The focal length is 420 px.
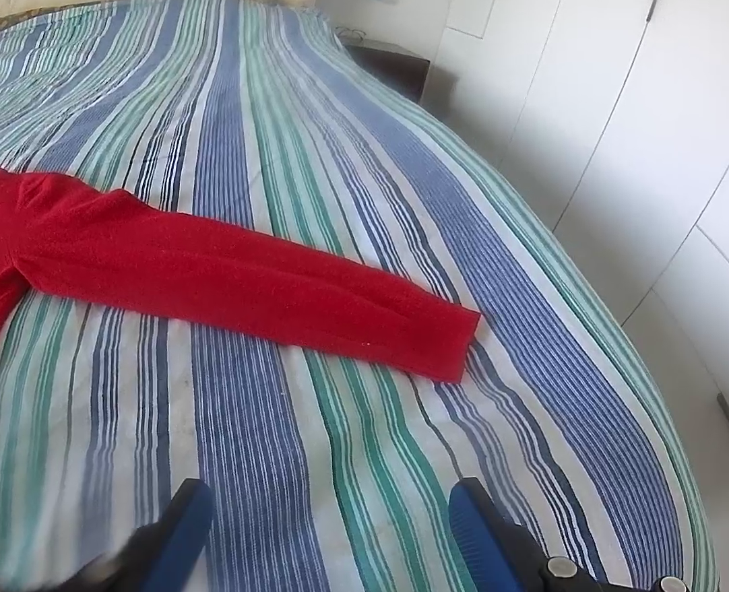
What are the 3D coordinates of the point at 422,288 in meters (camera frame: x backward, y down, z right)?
(-0.313, -0.006, 0.044)

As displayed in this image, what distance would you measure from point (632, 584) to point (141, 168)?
1.757 ft

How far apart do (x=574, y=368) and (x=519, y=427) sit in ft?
0.219

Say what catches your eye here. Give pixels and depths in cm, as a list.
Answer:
- dark nightstand [389, 66]: 150.1 cm
- bedspread [252, 425]: 20.5 cm

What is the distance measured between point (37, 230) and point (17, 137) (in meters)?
0.368

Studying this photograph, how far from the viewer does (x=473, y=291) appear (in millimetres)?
321

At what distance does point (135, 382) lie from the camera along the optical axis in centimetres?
20.8

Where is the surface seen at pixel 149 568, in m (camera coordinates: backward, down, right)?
(-0.060, 0.052, -0.042)

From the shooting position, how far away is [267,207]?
36.3 centimetres

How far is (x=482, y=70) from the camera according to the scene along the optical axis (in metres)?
1.525

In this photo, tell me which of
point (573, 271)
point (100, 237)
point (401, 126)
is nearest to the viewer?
point (100, 237)

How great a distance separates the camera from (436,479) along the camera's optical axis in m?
0.195

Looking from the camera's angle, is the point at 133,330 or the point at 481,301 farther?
the point at 481,301

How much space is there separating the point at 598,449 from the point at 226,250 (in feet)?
0.946

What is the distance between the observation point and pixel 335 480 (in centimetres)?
19.5

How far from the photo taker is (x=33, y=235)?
0.895 feet

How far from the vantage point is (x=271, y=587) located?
143mm

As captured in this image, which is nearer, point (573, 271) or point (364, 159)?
point (573, 271)
